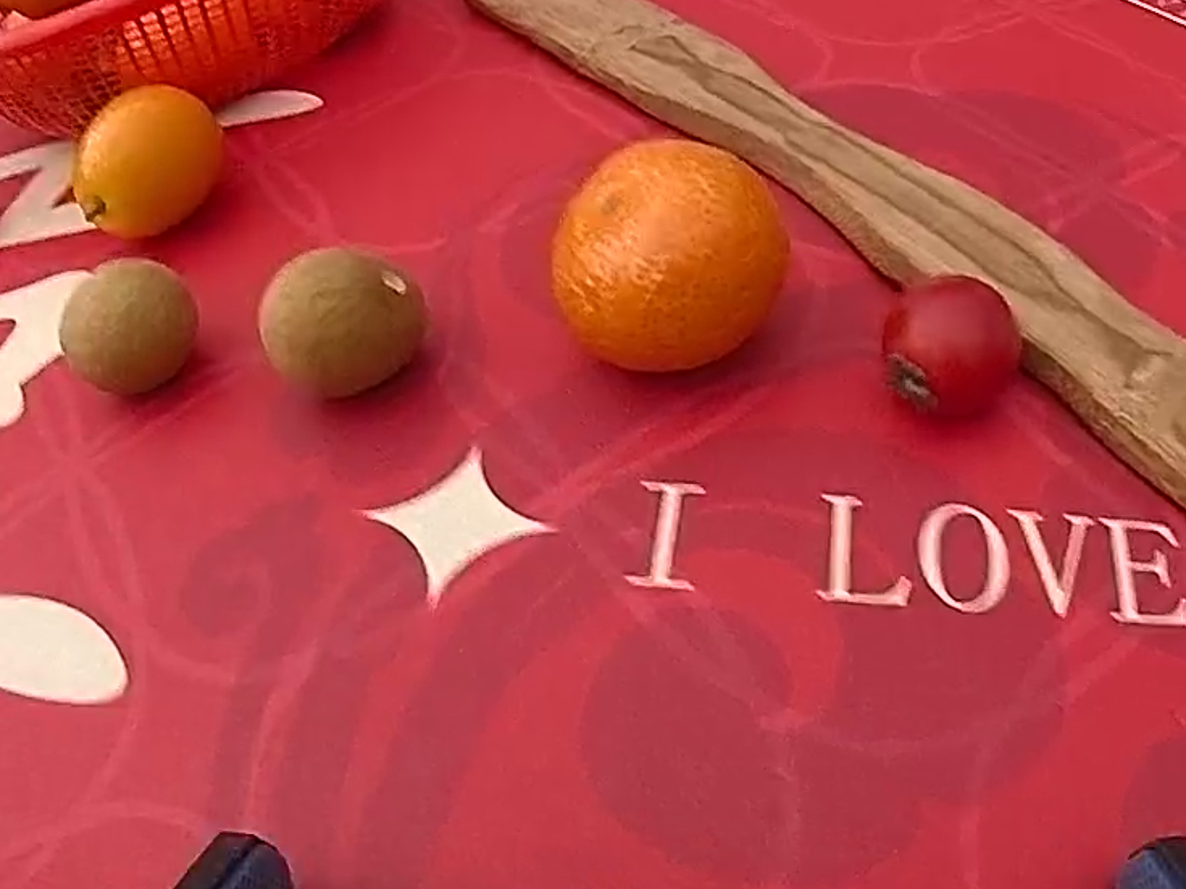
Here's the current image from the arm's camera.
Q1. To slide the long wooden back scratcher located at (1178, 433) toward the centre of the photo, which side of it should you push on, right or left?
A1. Right

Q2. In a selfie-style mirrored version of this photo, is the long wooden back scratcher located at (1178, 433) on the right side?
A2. No

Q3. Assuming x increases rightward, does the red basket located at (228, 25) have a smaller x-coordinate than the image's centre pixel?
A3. Yes

